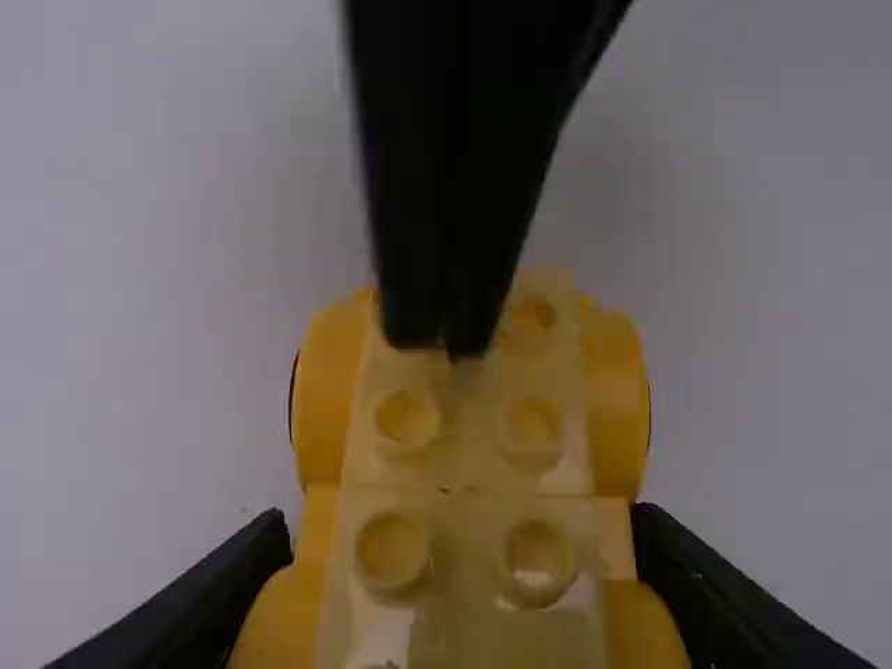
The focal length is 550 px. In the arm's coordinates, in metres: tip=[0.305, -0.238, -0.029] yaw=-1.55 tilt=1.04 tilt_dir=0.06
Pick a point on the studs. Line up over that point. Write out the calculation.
Studs: at (537, 427)
Going straight down, the gripper lands at: (460, 537)
Offset right in the picture ≈ 0.012 m
Offset up in the picture ≈ 0.004 m
Picture right, in the arm's axes = (cos(yaw), sin(yaw)) = (cos(-1.55), sin(-1.55)) = (0.021, -1.000)
Picture up, in the arm's axes = (-sin(yaw), cos(yaw)) = (1.000, 0.021)
Move = offset right × picture right + offset up × picture up = 0.012 × (0.021, -1.000) + 0.004 × (1.000, 0.021) = (0.004, -0.012) m
Target = tip + move = (0.305, -0.238) + (0.004, -0.012) = (0.309, -0.250) m
Length of the move = √(0.004² + (-0.012)²) = 0.013 m
Lined up to begin with (within 0.02 m)? 0.013 < 0.02, so yes
